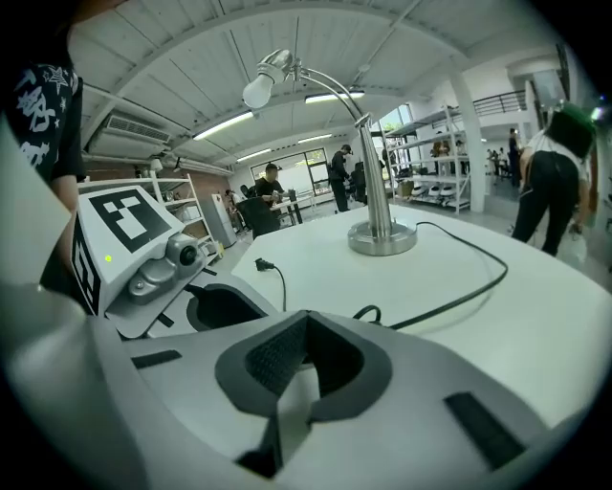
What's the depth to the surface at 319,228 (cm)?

That's 49.7 cm.

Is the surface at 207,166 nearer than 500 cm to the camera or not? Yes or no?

yes

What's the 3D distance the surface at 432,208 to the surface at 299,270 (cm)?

roughly 322.4 cm

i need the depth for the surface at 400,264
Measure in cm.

Approximately 21.0 cm.

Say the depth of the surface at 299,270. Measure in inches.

Roughly 11.0 in.

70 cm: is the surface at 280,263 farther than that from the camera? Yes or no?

no

